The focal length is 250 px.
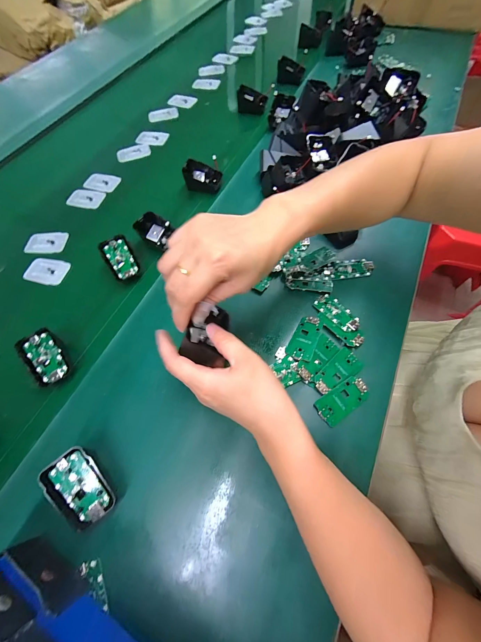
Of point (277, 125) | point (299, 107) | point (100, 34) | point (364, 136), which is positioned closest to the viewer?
point (364, 136)

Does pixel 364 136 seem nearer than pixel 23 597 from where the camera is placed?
No

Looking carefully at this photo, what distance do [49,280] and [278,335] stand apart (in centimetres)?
37.0

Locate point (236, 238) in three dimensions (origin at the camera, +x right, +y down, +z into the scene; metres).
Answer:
(-0.003, -0.065, 0.198)

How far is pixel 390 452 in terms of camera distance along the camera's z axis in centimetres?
28.8

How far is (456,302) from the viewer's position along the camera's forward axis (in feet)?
4.011

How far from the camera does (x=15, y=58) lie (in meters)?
1.334

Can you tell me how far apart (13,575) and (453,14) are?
1420 mm

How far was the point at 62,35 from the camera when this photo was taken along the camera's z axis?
126.8 cm

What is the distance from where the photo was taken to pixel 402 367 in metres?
0.325

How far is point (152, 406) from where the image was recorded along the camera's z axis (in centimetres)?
29.9

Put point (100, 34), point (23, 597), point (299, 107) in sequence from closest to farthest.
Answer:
1. point (23, 597)
2. point (299, 107)
3. point (100, 34)

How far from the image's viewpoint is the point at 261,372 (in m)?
0.203

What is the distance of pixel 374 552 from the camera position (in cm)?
18.8

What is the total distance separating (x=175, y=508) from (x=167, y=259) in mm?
244

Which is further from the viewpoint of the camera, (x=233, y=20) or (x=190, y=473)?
(x=233, y=20)

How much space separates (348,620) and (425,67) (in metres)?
1.039

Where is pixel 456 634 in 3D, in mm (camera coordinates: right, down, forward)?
(137, 199, 159)

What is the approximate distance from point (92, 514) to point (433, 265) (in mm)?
1007

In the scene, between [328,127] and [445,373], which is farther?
[328,127]

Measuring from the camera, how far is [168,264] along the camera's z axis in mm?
213

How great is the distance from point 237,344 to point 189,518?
7.27 inches

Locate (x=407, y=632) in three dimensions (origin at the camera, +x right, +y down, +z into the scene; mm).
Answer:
(112, 209, 169)
